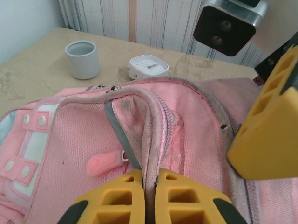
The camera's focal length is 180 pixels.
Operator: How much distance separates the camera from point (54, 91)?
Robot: It's about 44.5 centimetres away.
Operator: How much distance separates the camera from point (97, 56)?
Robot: It's about 46.3 centimetres away.
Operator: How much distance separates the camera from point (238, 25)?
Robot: It's about 11.2 centimetres away.
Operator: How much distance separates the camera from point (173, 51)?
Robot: It's about 60.5 centimetres away.
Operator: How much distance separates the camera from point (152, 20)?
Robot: It's about 62.5 centimetres away.
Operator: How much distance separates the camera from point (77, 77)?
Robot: It's about 47.4 centimetres away.
